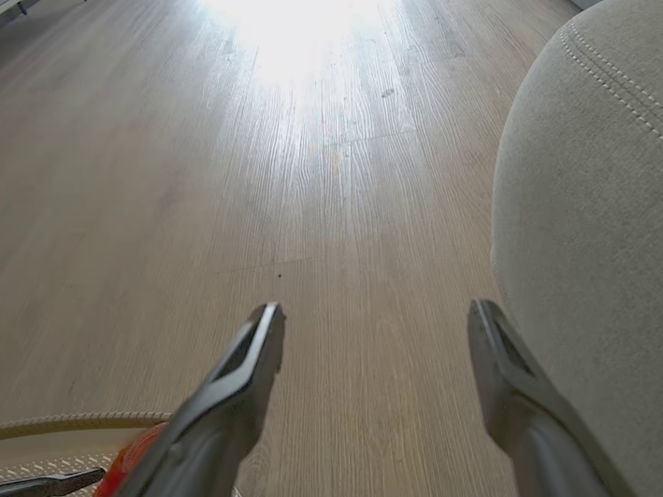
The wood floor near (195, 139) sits 101.5 centimeters from the camera.
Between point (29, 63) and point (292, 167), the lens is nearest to point (292, 167).
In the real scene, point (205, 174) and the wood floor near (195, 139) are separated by 14.9 centimeters, point to point.
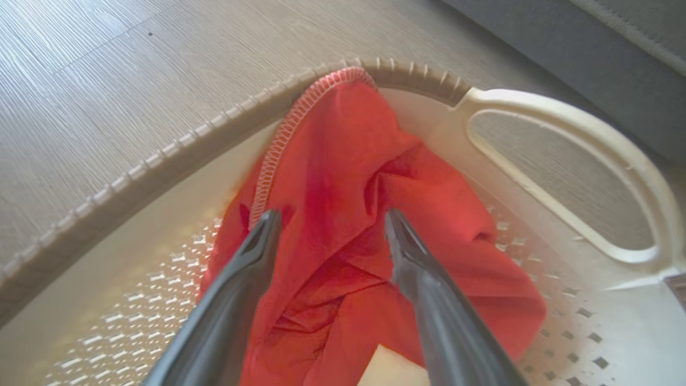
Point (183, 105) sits 30.2 centimeters from the camera.
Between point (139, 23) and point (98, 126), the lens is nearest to point (98, 126).
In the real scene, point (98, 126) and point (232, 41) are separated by 19.1 centimeters, point to point.
